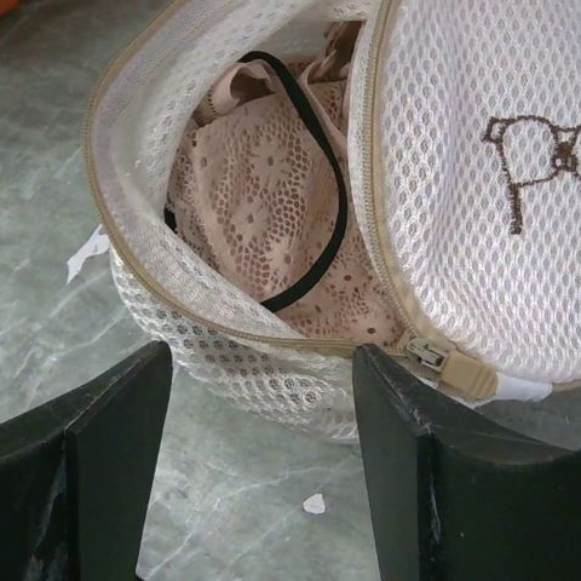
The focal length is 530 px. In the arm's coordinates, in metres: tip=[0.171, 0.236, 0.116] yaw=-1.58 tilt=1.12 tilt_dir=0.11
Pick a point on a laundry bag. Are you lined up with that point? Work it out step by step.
Laundry bag: at (409, 176)
Where the gripper would land if it went straight down: (263, 354)
Error right in the image ≈ 0.044 m
Error up in the image ≈ 0.049 m
Image right, in the arm's axes = (cos(yaw), sin(yaw)) = (cos(-1.58), sin(-1.58)) = (-0.009, -1.000)
Image up, in the arm's axes = (-sin(yaw), cos(yaw)) = (1.000, -0.009)
Move = error right × image right + error up × image up = 0.044 × (-0.009, -1.000) + 0.049 × (1.000, -0.009) = (0.049, -0.044) m
Target = tip + move = (0.171, 0.236) + (0.049, -0.044) = (0.220, 0.192) m
Distance to move = √(0.049² + (-0.044)²) = 0.066 m
Lined up (within 0.02 m)? 0.066 ≥ 0.02, so no
